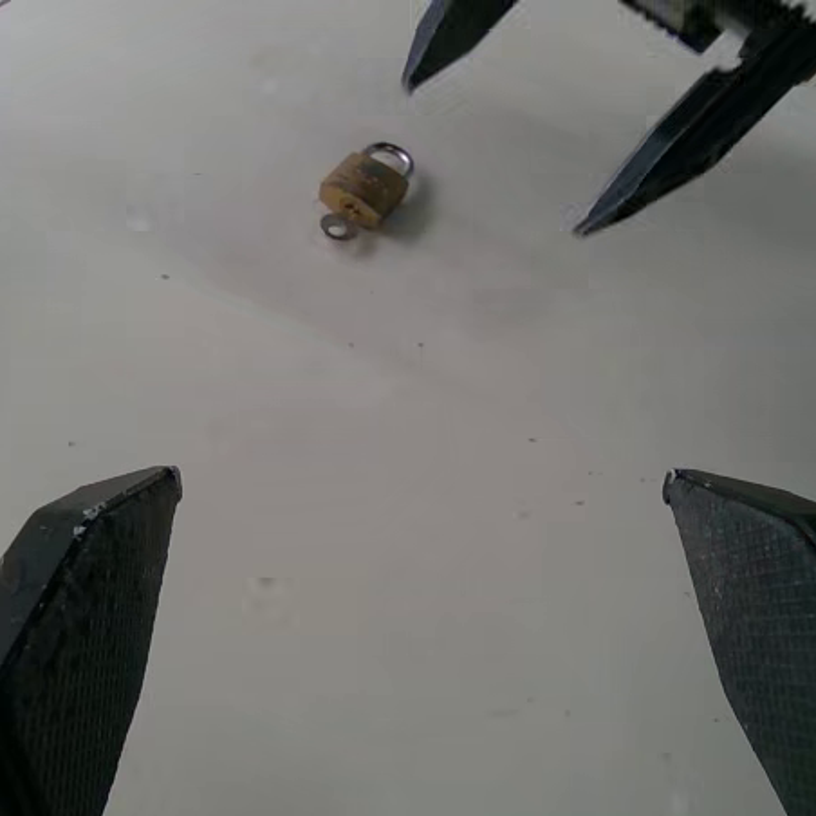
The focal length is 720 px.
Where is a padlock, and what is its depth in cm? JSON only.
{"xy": [363, 185], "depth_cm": 22.9}
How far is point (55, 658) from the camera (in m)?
0.064
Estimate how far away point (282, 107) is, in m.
0.253
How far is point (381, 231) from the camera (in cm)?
23.0
